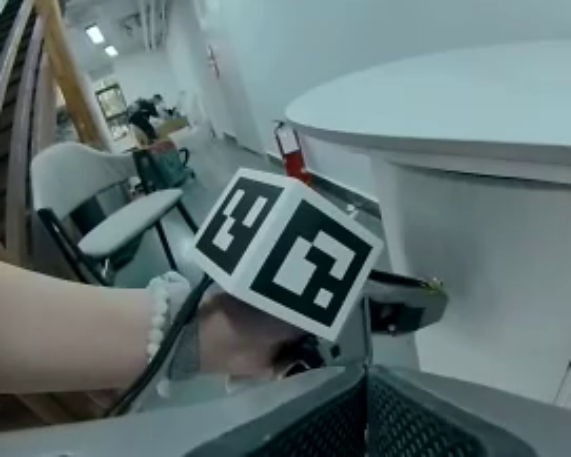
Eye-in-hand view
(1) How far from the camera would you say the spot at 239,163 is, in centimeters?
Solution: About 320.5 cm.
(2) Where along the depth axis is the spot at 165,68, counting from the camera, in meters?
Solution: It's about 5.194 m away.
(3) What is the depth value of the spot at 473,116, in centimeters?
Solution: Close to 14.2 cm.
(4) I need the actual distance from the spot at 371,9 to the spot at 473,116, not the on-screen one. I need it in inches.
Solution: Just about 39.6 in.
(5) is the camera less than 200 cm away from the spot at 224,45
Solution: nope
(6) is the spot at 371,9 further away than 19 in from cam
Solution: yep
